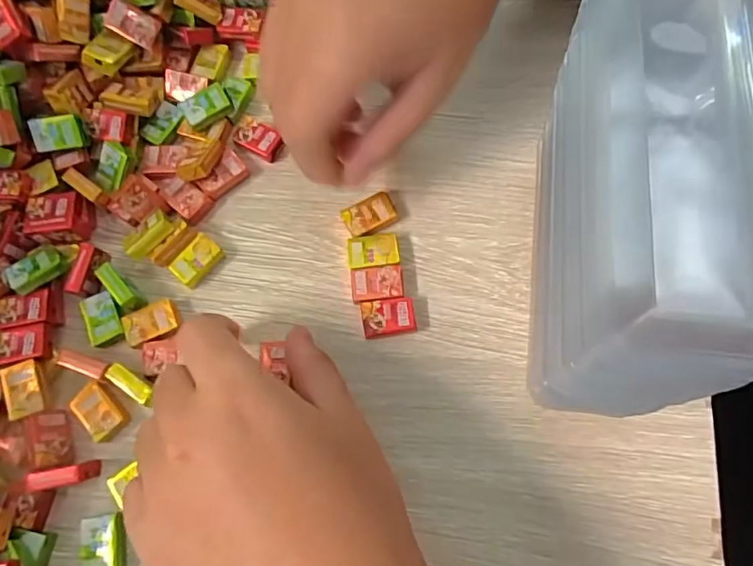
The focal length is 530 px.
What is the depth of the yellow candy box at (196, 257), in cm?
27.4
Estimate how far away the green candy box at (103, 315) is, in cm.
26.6
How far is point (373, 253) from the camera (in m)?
0.265
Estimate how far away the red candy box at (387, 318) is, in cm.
25.8
